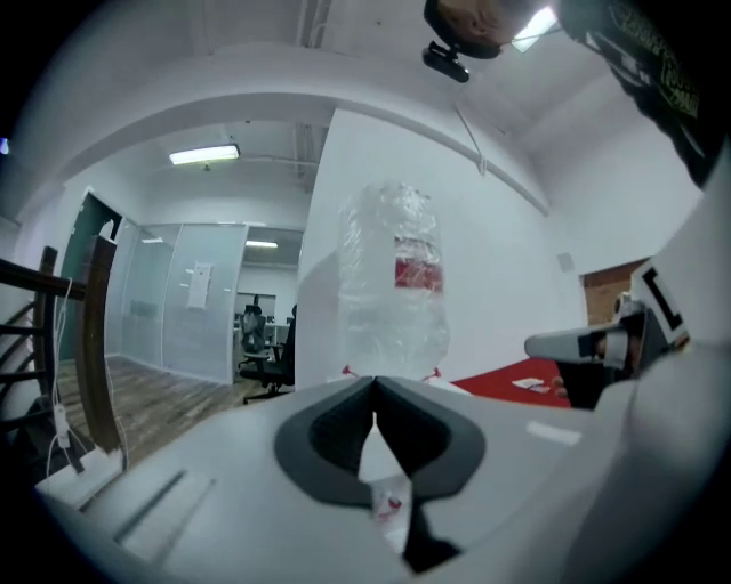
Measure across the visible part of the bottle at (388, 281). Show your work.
Real size ≈ 21.0 cm
Edge pixels: (339, 281), (442, 281)
Apparent size = 442 - 339 = 103 px
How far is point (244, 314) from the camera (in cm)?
263.6
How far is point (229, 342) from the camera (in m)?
1.98
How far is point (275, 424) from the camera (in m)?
0.05
